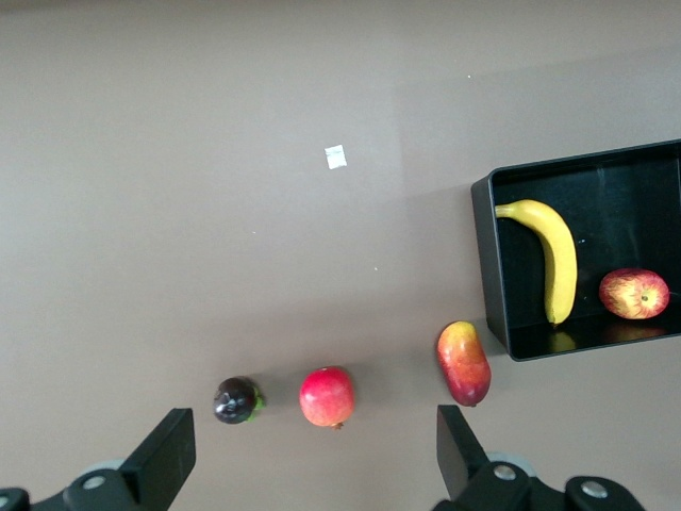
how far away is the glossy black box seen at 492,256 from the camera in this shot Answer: ~52.4 cm.
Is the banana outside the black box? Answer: No, it's inside.
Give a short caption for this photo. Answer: Robot gripper over assorted fruit and a black bin
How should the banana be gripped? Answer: Gently, around its middle, to avoid bruising.
